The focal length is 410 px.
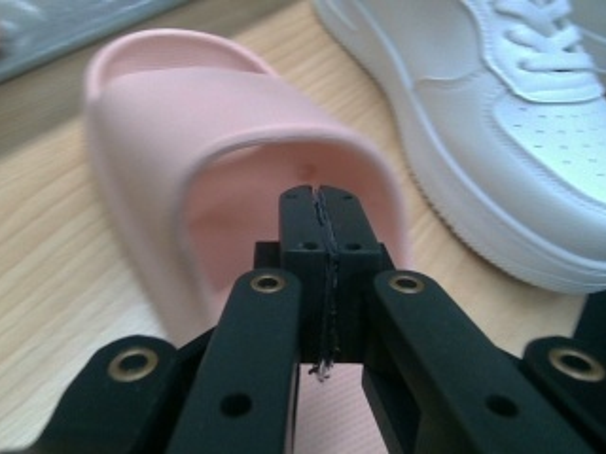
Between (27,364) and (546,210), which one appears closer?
(27,364)

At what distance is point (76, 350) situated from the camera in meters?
0.151

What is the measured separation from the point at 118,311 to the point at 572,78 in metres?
0.226

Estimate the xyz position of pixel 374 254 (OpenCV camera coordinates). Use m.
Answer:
(0.014, 0.006, 0.084)

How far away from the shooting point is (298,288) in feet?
0.244

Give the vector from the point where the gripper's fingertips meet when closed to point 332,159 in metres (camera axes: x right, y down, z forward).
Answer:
(0.009, -0.019, 0.037)

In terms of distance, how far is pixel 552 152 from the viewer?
0.582 ft

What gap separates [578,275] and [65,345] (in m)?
0.212

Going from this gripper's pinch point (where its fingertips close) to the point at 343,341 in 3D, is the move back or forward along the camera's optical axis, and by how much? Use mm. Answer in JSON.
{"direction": "back", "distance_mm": 21}

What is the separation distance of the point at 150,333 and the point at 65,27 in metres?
0.198

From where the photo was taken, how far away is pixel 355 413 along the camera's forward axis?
161 millimetres

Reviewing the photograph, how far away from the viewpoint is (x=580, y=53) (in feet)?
0.659

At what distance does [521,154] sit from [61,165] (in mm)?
211

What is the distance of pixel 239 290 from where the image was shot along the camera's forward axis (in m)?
0.074

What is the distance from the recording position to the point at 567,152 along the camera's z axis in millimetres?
178

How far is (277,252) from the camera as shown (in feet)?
0.310

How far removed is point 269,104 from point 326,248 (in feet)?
0.186

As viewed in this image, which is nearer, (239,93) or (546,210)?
(239,93)

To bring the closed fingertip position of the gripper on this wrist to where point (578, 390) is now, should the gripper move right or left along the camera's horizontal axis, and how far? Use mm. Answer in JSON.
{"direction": "right", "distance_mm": 37}

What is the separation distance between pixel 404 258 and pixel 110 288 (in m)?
0.119

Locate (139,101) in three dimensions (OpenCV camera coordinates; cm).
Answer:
(-5.8, -4.4, 14.3)

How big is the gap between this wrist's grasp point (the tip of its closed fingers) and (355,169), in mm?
38

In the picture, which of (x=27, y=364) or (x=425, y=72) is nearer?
(x=27, y=364)

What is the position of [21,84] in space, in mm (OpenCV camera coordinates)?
(-150, -77, 213)

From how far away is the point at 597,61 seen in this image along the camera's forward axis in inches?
11.53

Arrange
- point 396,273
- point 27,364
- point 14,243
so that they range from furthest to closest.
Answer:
point 14,243 → point 27,364 → point 396,273

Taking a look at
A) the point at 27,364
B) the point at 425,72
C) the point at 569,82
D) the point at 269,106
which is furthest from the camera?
the point at 425,72
